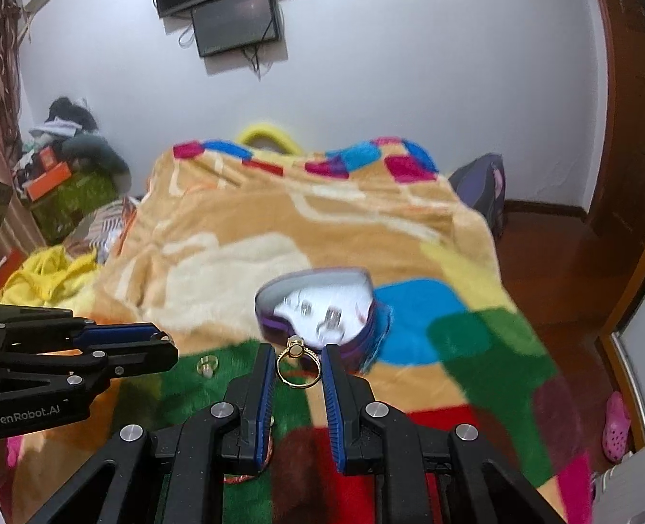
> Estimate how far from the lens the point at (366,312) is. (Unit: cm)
From the lens, the point at (366,312) is about 21.8 cm away.
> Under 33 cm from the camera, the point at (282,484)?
Yes
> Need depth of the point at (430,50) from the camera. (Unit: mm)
The depth of the point at (430,50) is 1064 mm.
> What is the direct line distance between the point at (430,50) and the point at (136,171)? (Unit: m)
A string stretched from the point at (430,50) to the point at (136,171) would measure 1.778 m.
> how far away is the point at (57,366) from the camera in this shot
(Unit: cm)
The point at (57,366) appears at a camera distance of 8.3 cm.
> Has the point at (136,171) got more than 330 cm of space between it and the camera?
No
